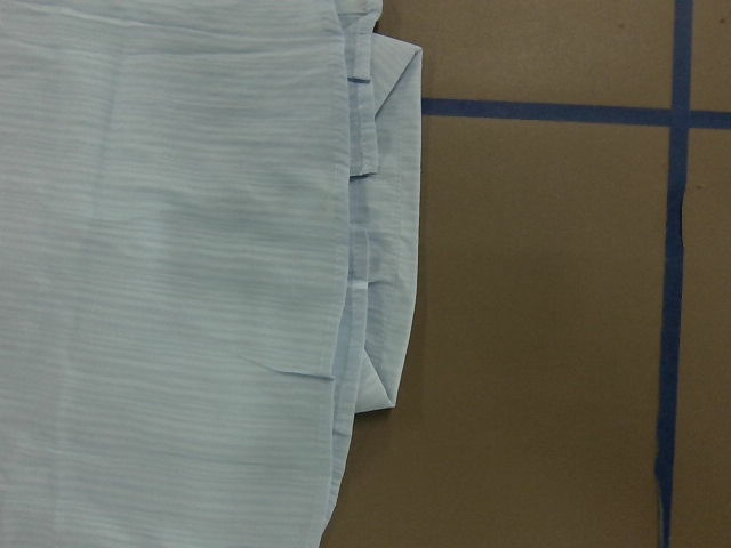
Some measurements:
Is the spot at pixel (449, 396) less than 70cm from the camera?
Yes
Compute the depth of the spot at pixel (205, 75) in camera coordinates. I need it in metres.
Somewhere near 0.300m.
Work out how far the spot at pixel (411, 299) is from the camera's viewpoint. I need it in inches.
Roughly 11.3in.
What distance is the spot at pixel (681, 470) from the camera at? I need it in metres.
Close to 0.273m.
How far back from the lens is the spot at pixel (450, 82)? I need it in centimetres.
About 29.7cm from the camera.
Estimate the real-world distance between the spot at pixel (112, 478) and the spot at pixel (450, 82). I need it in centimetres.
They're about 28.9cm apart.
